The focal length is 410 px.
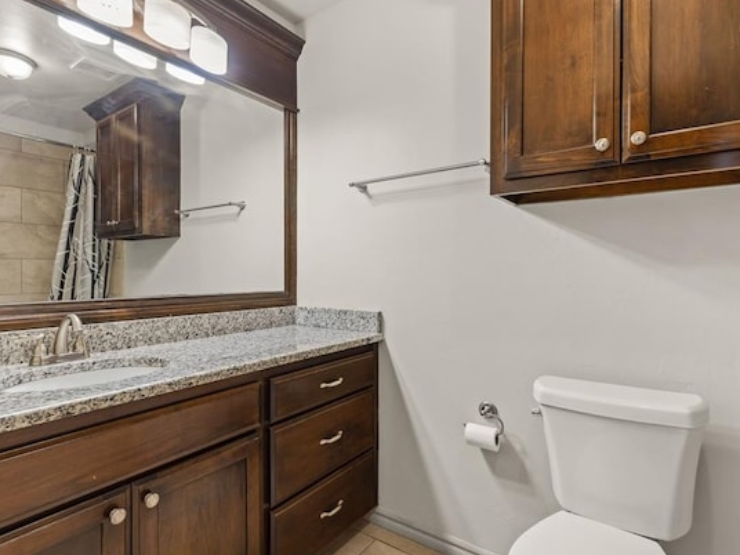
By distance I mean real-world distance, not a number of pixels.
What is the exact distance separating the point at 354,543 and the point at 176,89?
2083mm

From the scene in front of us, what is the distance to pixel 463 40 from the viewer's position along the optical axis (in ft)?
5.38

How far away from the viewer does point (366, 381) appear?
181cm

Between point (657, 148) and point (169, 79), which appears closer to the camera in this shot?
point (657, 148)

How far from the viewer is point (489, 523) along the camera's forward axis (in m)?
1.60

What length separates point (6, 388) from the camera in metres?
1.07

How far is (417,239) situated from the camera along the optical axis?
1764 mm

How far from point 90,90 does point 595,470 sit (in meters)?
2.09

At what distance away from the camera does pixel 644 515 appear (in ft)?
3.73

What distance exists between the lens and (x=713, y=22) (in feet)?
3.30

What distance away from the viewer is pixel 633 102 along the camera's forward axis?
3.58 ft

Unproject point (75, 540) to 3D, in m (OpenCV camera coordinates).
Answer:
(-0.67, 0.60, 0.91)

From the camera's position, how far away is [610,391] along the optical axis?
124 cm

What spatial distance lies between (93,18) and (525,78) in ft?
4.81

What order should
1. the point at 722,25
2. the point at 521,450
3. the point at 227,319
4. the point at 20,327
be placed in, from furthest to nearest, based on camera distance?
the point at 227,319, the point at 521,450, the point at 20,327, the point at 722,25

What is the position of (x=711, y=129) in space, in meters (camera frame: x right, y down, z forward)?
(0.82, -0.36, 1.01)

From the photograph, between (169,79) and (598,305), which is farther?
(169,79)

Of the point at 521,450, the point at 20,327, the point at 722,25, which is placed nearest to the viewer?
the point at 722,25

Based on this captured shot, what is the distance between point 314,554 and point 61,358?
1100mm

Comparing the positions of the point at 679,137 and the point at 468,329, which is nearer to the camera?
the point at 679,137

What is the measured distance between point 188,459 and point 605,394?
121 centimetres

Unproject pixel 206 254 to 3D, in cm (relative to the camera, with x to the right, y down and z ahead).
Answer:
(-75, -10, 187)

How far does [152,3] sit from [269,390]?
1.52m
